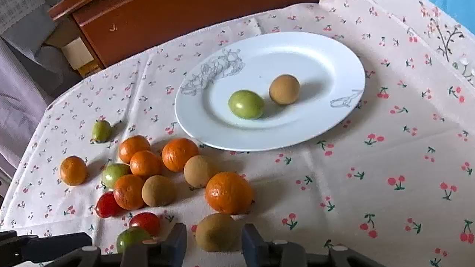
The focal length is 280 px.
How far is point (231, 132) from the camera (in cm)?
25.3
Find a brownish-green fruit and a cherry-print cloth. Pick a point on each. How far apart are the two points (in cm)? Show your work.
Brownish-green fruit: pixel (217, 232), depth ≈ 18.0 cm
Cherry-print cloth: pixel (401, 212), depth ≈ 15.7 cm
Offset in the image plane ≈ 12.8 cm
Depth offset = 18.0 − 15.7 = 2.3 cm
Distance = √(offset in the image plane² + depth offset²) = √(12.8² + 2.3²) = 13.0 cm
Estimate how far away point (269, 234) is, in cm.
18.8
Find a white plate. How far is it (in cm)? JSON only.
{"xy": [345, 79], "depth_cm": 24.4}
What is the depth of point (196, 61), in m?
0.38
